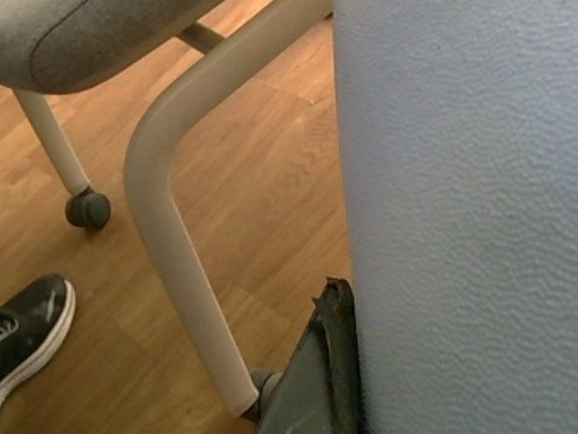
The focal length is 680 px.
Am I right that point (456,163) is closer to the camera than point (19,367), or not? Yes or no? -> yes
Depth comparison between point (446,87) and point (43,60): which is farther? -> point (43,60)
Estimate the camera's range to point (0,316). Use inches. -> 31.8 inches
